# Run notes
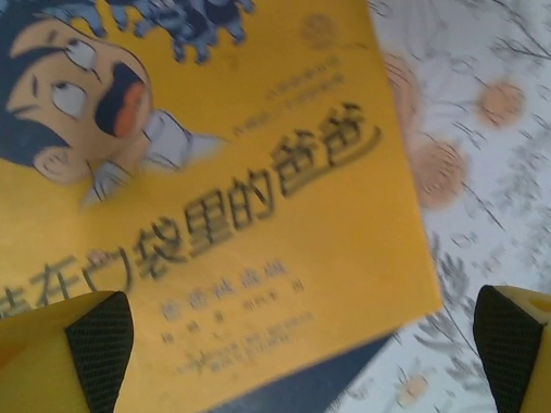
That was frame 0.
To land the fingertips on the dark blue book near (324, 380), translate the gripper 0.9cm to the right, 7.8cm down and 3.8cm forward.
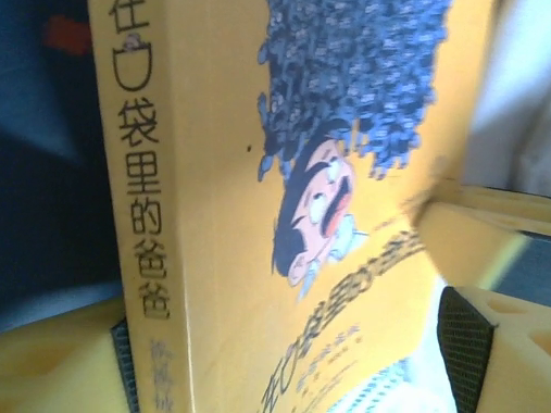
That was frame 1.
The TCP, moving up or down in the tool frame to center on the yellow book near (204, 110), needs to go 5.0cm up.
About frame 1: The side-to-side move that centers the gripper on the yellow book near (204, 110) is 1.5cm to the left.
